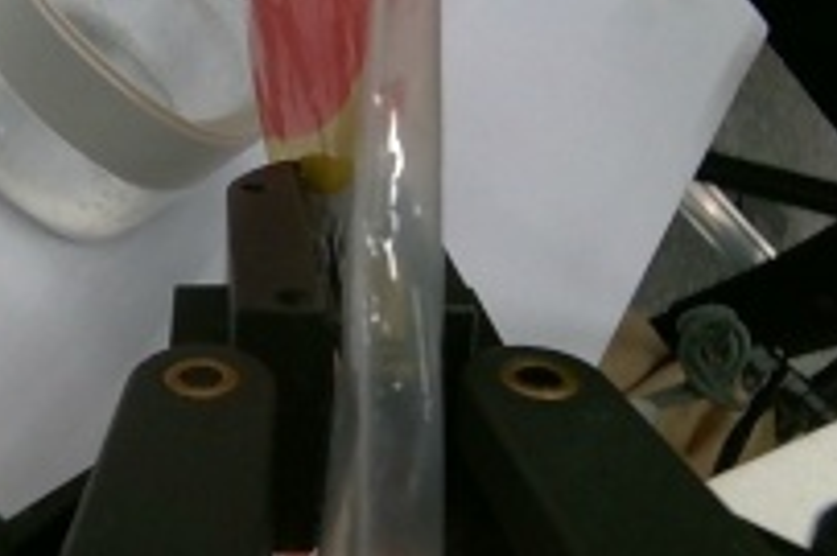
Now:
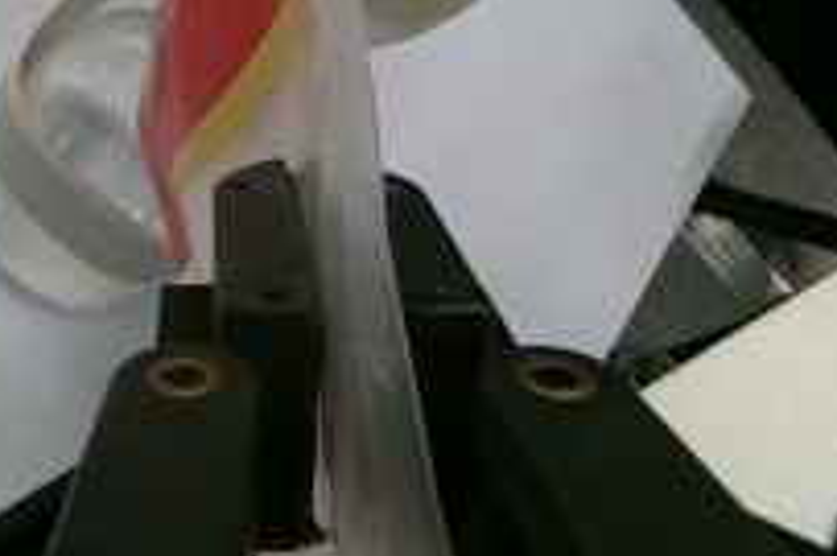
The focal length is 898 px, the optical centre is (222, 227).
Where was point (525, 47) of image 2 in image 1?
out of view
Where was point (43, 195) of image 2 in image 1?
[56, 86]
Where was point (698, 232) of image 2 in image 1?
[684, 198]
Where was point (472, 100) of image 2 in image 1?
[491, 26]
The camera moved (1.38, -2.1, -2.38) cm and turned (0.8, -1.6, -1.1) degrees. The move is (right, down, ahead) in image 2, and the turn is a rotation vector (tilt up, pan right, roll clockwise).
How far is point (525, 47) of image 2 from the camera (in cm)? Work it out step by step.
Same point in image 1: out of view, so can't triangulate
Estimated depth ≈ 41.7 cm
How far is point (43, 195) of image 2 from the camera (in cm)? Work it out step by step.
Same point in image 1: (56, 86)
Lens distortion: small
Corrected for the turn = (56, 86) rotated by (-0.8, 1.6, 1.1) degrees = (85, 97)
Parallax in y = 97 − 195 = -98 px
Pixels from centre = 97 − 227 = -130 px
Depth = (focal length × move down − pixels from centre × move ahead) / parallax = (898 × (-2.1) − (-130) × (-2.38)) / (-98) = (-1885.8 − 309.4) / (-98) = -2195.2 / (-98) = 22.4 cm
